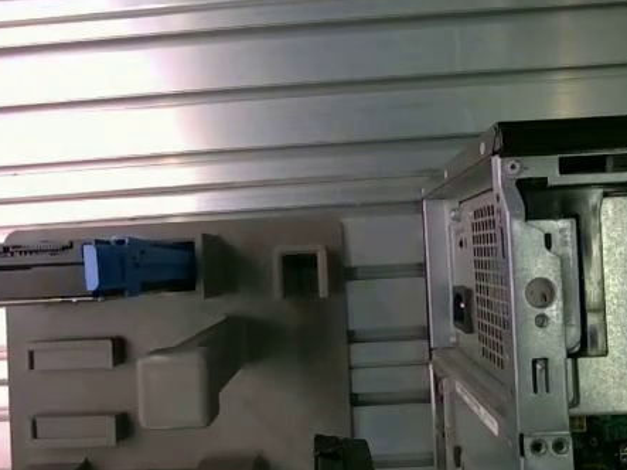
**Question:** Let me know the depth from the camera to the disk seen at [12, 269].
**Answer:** roughly 8.1 inches

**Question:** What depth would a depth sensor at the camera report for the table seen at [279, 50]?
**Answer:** roughly 14.3 inches

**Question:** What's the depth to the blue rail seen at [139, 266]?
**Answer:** roughly 9.3 inches

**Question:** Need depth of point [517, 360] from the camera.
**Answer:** roughly 7.1 inches

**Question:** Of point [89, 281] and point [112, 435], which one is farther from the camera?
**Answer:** point [112, 435]

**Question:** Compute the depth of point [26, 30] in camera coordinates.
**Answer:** roughly 14.6 inches

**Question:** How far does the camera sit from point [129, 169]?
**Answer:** roughly 14.3 inches

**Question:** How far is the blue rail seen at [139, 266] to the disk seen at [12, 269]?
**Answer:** roughly 1.9 inches

